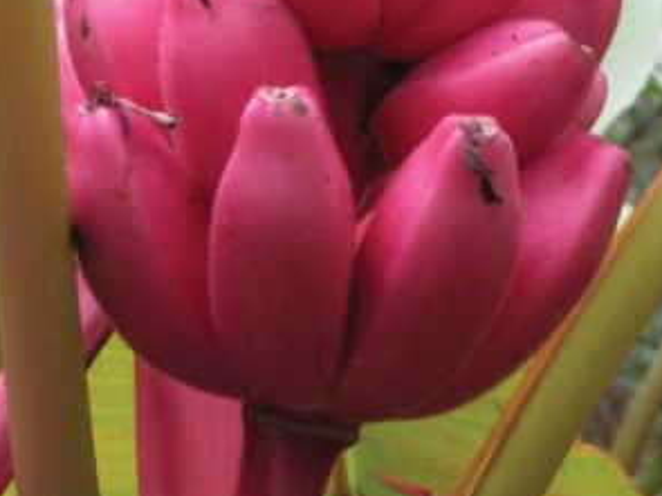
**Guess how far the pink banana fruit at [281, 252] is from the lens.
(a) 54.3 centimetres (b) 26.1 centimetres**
(a) 54.3 centimetres

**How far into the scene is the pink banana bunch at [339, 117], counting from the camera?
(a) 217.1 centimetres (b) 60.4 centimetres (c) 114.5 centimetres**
(b) 60.4 centimetres

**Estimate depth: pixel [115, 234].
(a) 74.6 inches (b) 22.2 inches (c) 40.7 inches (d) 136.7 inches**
(b) 22.2 inches

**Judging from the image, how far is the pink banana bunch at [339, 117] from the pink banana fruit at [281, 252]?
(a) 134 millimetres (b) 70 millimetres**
(b) 70 millimetres

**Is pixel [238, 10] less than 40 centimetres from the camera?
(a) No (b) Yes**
(a) No

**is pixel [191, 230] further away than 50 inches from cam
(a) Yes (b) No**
(b) No

